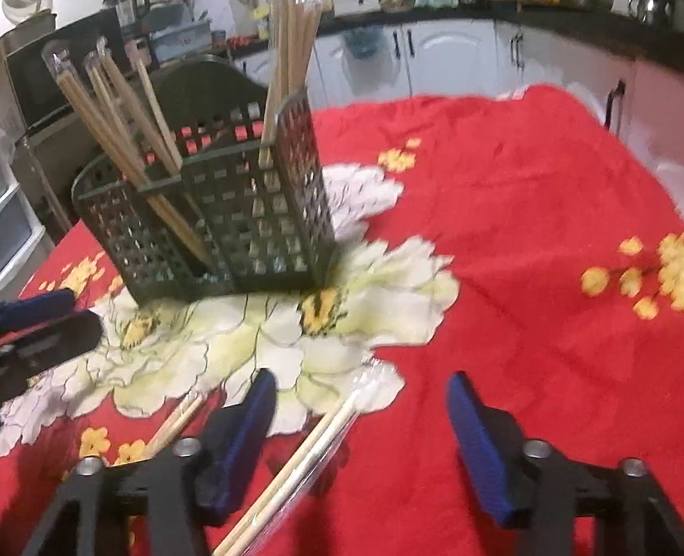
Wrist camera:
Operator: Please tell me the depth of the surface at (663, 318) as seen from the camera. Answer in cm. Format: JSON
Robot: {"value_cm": 13.9}
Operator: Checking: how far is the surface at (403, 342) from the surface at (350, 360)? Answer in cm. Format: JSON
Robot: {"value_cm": 3.0}
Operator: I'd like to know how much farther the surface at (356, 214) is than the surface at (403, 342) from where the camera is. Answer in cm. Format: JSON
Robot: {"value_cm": 10.1}
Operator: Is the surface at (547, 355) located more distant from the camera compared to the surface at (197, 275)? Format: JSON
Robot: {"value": false}
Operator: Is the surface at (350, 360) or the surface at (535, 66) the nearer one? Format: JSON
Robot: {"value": "surface at (350, 360)"}
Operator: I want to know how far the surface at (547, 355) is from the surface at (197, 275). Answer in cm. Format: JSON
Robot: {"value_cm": 23.2}
